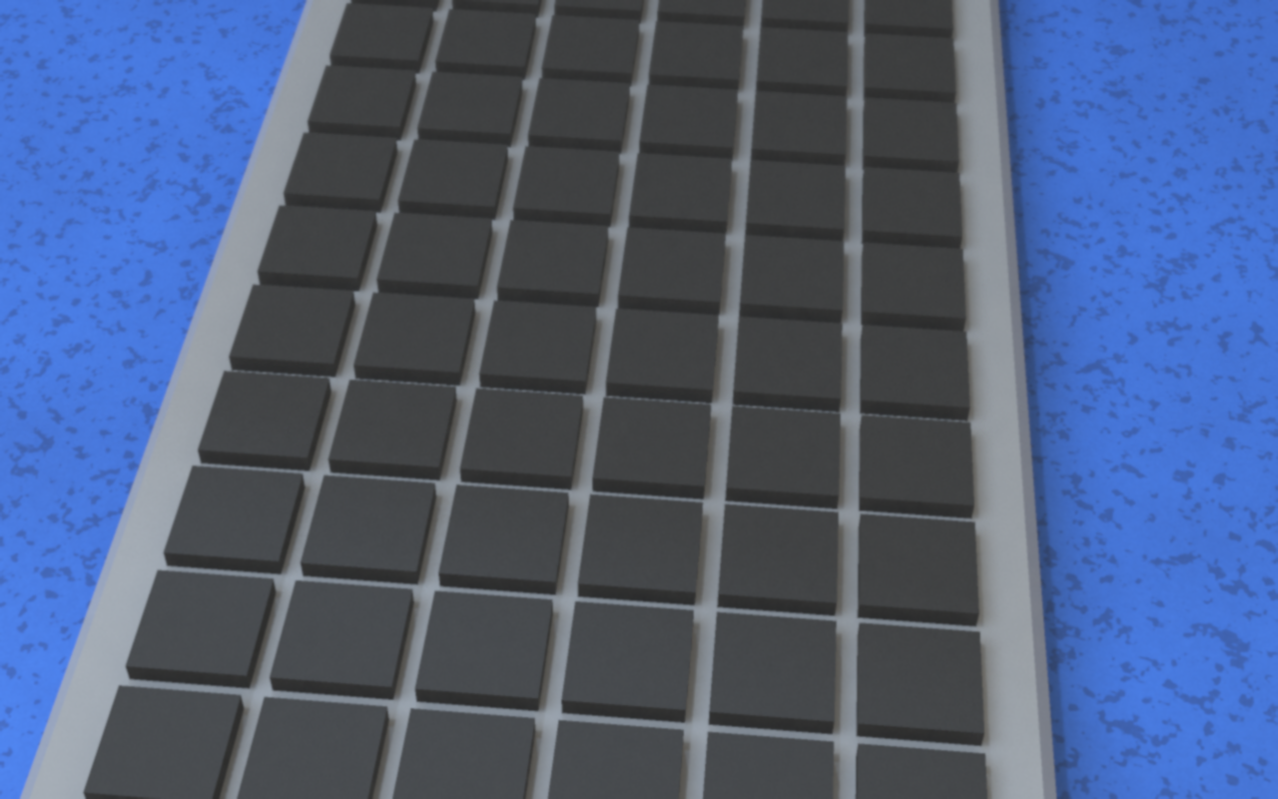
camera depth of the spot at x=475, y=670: 0.247 metres
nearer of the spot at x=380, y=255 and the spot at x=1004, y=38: The spot at x=380, y=255
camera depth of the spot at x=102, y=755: 0.238 metres
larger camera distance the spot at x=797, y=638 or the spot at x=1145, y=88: The spot at x=1145, y=88
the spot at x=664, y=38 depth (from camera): 0.343 metres
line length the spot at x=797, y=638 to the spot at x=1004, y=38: 0.167 metres
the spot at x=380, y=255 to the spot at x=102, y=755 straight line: 0.100 metres
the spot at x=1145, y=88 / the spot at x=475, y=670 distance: 0.189 metres
